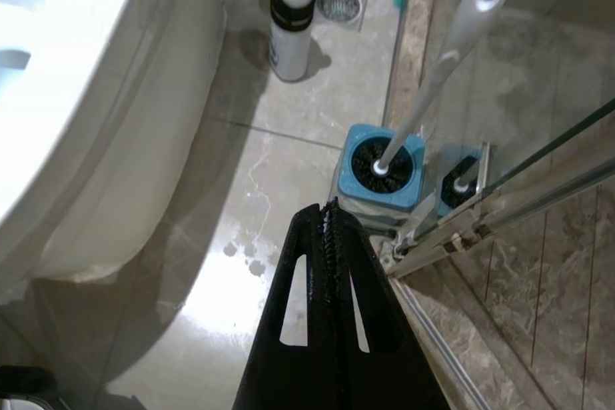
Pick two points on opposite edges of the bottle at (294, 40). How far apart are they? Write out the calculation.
Actual size ≈ 6.3 cm
Edge pixels: (270, 39), (310, 41)
Size in the image = √((310 - 270)² + (41 - 39)²) = 40 px
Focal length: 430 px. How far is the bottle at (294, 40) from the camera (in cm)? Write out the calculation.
Depth = focal length × actual size / size in the image = 430 × 6.3 / 40 = 67.7 cm
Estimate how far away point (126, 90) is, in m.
0.359
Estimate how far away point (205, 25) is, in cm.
64.9
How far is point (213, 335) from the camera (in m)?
0.667
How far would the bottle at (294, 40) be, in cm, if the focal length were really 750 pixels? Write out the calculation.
Depth = focal length × actual size / size in the image = 750 × 6.3 / 40 = 118.1 cm
